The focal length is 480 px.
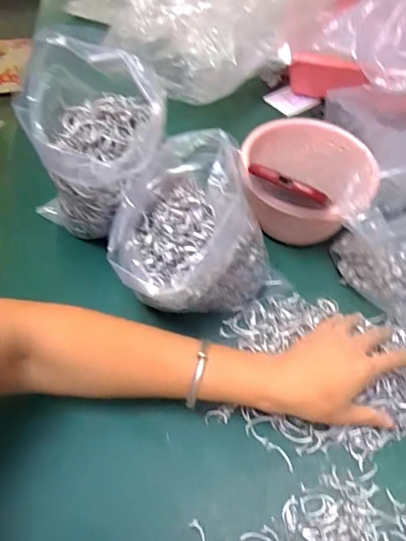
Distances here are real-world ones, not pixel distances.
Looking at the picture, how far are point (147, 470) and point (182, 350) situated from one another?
11.3cm

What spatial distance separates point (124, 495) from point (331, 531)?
0.564 ft

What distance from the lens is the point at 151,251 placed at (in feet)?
1.43

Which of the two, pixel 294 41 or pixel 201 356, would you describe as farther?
pixel 294 41

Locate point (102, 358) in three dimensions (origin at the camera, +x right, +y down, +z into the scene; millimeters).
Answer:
(-79, 70, 366)

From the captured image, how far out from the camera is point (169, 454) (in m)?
0.41

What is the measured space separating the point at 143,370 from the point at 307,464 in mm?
173

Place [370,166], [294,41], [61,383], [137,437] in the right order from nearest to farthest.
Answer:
[61,383] → [137,437] → [370,166] → [294,41]

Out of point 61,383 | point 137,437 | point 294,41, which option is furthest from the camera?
point 294,41

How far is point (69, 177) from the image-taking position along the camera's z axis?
0.42 meters

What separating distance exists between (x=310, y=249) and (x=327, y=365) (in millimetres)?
202

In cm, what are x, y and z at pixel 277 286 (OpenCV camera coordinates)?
(8.0, 1.9, 52.2)

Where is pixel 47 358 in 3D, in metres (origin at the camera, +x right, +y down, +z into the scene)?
(-0.118, 0.067, 0.356)

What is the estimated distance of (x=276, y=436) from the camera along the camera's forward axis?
0.43 m

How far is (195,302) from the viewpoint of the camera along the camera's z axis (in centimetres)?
43.4

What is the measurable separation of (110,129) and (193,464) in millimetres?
310

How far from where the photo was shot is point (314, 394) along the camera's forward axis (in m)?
0.38

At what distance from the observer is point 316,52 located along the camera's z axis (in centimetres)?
66.2

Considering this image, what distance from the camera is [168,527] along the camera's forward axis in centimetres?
37.7

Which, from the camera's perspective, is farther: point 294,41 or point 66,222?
point 294,41

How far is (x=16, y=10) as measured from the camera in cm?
198.2

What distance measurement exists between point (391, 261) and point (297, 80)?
32.3cm

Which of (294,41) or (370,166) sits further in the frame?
(294,41)
